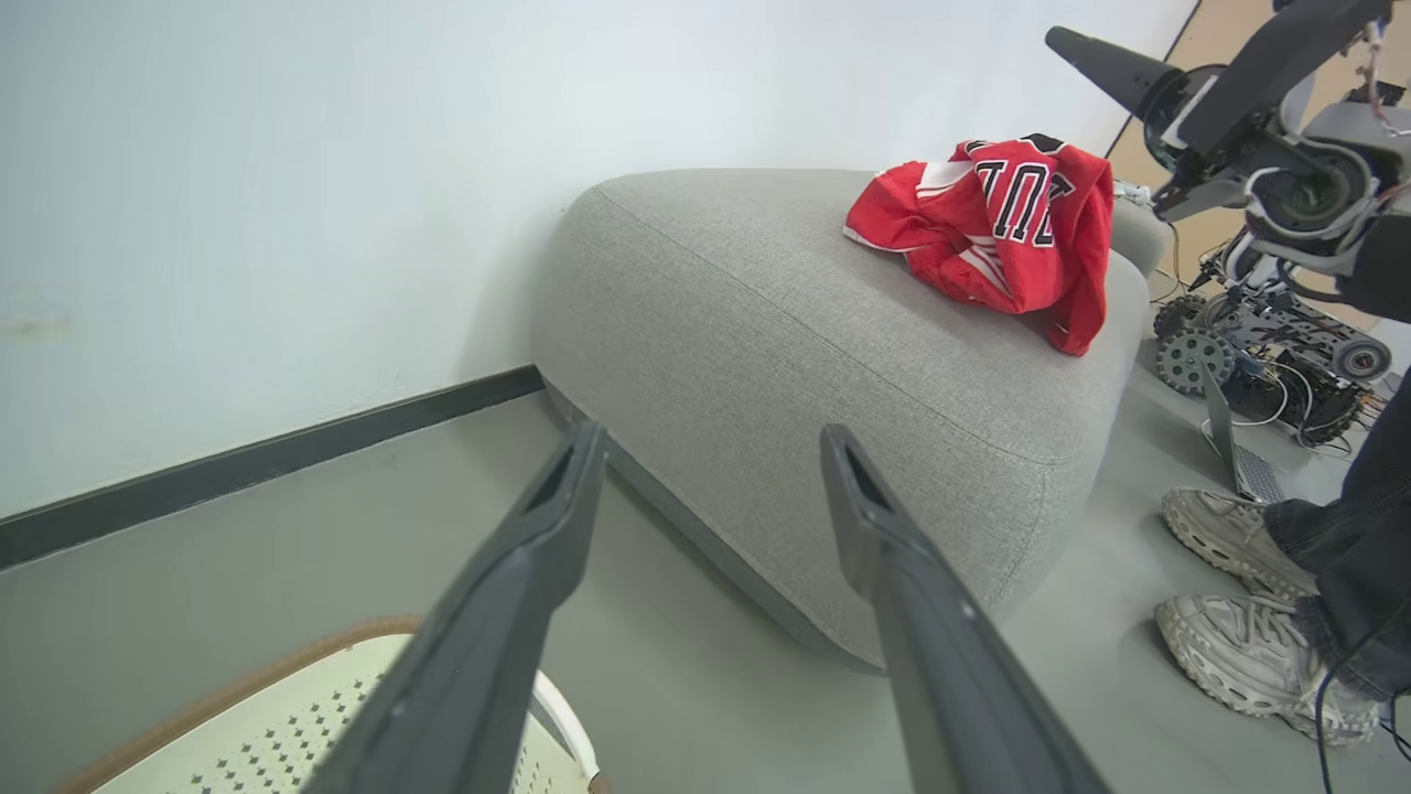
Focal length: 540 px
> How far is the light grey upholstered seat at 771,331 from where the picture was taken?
41.9 centimeters.
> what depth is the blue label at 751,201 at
Blue label not found.
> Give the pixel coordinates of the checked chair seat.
Not found.
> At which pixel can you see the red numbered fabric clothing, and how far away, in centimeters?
991,222, 39.7 centimeters
